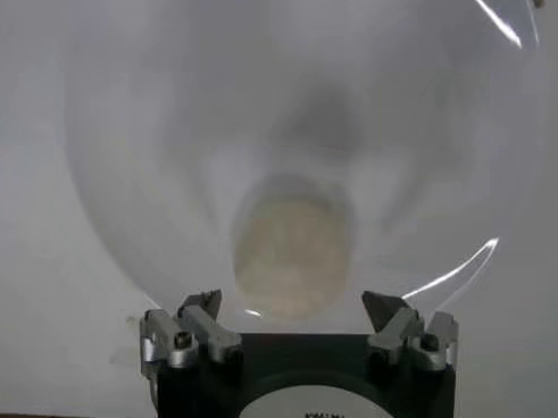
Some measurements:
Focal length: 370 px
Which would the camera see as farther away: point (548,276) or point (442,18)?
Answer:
point (548,276)
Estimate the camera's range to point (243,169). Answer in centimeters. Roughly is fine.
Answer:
27
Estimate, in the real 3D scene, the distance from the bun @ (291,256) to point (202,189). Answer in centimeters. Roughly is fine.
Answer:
8
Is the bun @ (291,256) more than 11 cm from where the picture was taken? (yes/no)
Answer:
Yes
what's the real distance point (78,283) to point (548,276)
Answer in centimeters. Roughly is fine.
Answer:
37
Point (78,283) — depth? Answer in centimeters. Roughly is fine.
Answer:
28
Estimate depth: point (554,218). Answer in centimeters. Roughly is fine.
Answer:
29
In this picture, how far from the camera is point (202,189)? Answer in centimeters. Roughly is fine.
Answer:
27
